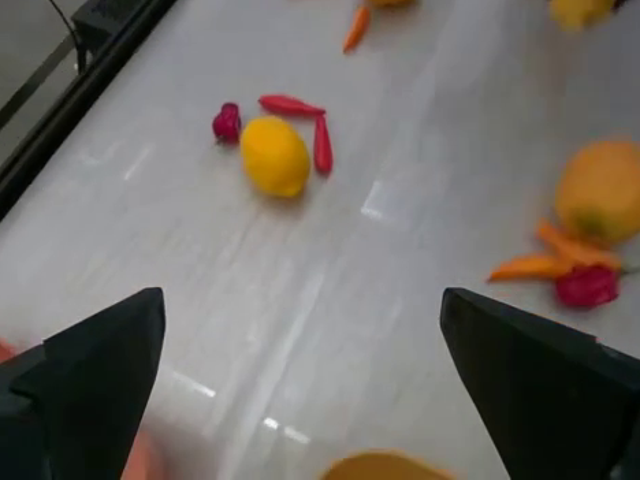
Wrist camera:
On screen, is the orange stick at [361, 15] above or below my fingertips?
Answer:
Above
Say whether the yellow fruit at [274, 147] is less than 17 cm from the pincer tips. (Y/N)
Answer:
N
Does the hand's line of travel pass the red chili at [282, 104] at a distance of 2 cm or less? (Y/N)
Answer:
N
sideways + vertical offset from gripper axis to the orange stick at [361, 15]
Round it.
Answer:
Right 0.08 m, up 0.11 m
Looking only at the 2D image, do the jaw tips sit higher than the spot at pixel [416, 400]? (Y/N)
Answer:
Y
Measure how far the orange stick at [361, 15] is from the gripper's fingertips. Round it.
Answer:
About 0.40 m
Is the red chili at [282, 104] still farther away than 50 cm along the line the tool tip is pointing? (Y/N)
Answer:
N
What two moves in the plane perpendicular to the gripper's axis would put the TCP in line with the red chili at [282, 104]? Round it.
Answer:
Right 0.01 m, up 0.03 m
